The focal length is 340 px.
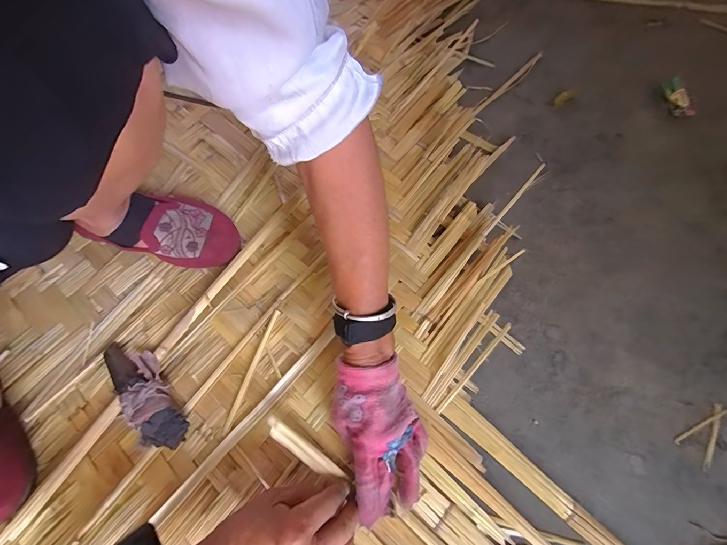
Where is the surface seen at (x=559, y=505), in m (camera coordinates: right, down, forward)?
(0.192, 0.228, 0.333)

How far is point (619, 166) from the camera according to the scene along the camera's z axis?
0.523 meters

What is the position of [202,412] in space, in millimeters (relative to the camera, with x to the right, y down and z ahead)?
(-178, 155, 377)

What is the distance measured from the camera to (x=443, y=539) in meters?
0.338

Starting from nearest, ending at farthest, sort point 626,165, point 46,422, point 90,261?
1. point 46,422
2. point 90,261
3. point 626,165

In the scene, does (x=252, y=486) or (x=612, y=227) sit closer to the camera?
(x=252, y=486)

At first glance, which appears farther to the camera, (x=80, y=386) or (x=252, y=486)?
(x=80, y=386)

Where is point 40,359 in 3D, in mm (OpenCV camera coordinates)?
(-386, 105, 409)

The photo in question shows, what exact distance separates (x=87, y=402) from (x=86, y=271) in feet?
0.573

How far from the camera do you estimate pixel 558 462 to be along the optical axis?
0.365 metres

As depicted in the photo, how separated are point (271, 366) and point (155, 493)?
0.537 feet

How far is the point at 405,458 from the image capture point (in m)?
0.328

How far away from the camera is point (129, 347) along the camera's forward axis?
40.6cm

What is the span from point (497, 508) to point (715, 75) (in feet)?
2.792

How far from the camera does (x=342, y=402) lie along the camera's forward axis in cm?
32.4

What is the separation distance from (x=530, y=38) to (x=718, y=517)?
75.3 centimetres

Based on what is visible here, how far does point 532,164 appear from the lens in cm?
51.7

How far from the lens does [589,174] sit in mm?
507

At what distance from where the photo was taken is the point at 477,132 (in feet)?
1.813

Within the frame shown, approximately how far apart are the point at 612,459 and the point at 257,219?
1.684 feet

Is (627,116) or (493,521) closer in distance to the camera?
(493,521)

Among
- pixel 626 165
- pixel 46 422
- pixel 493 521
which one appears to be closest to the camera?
pixel 493 521

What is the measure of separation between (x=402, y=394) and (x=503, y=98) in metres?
0.518
